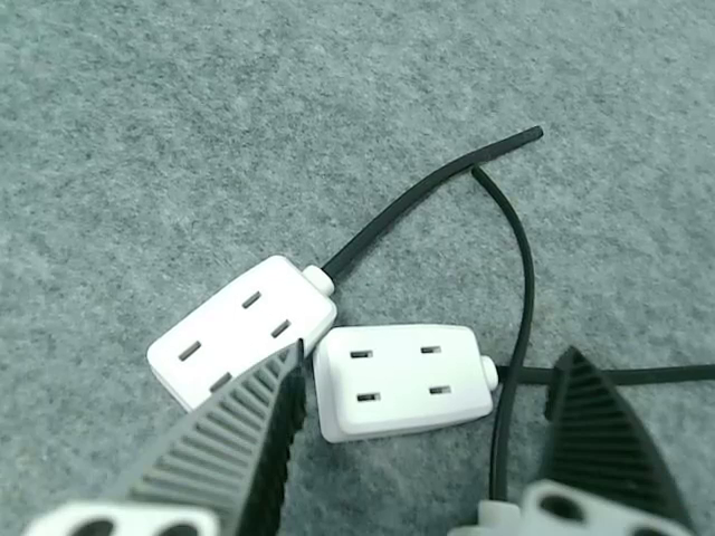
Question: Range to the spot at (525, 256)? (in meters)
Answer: About 0.190 m from the camera.

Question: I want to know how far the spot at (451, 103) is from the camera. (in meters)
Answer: It's about 0.223 m away.

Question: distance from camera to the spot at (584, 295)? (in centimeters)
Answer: The depth is 19.2 cm.

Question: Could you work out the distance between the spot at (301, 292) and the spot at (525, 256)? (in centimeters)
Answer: Best guess: 9.1 cm.

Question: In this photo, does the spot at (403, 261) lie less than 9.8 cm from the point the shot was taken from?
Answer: no

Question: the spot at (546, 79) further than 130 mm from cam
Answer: yes

